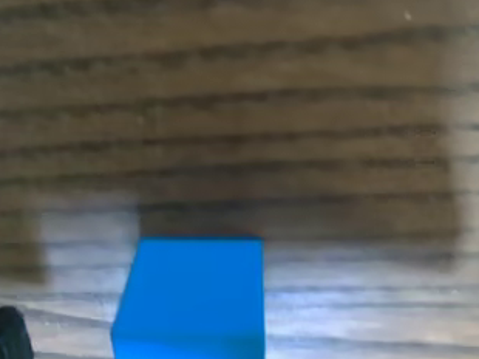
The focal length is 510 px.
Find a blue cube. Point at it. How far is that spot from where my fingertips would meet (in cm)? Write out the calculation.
Where the fingertips would meet: pixel (263, 335), depth ≈ 9.9 cm
Blue cube: pixel (187, 335), depth ≈ 8.7 cm
Forward = object depth - fingertip depth = 8.7 - 9.9 = -1.2 cm
Right of the fingertips ≈ -1.3 cm
Down from the fingertips ≈ -0.4 cm
Total distance = sqrt(forward^2 + right^2 + down^2) = sqrt((-1.2)^2 + (-1.3)^2 + (-0.4)^2) = 1.8 cm
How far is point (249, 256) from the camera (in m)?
0.104
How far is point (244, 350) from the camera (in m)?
0.088
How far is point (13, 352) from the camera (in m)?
0.092
